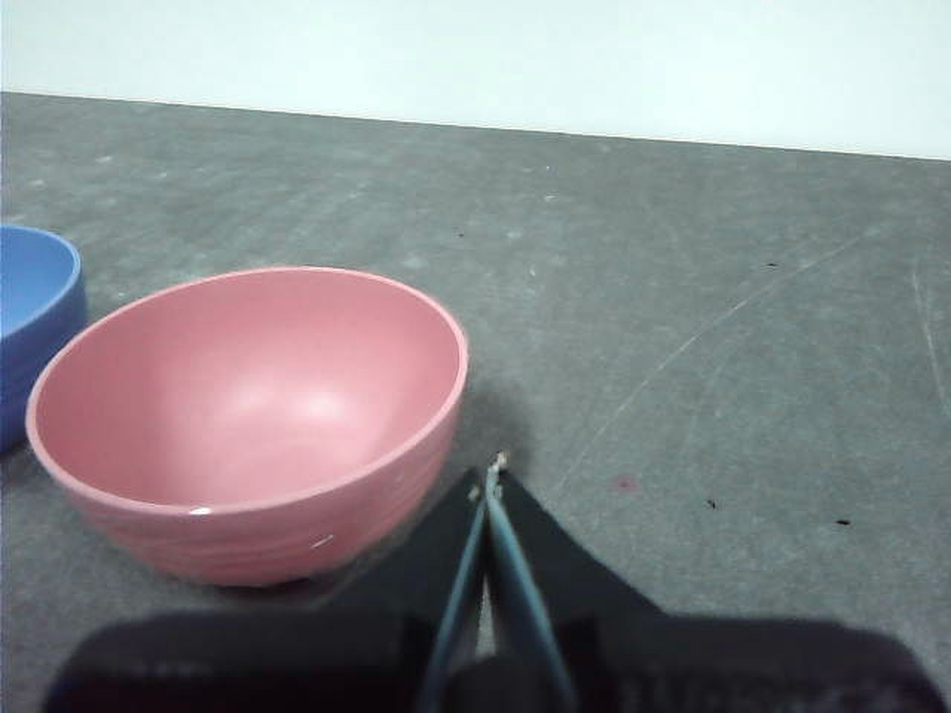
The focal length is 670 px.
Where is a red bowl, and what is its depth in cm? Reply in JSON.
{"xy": [251, 413], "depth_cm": 30.5}
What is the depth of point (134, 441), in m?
0.267
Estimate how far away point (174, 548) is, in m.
0.196
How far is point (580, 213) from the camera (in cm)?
55.2
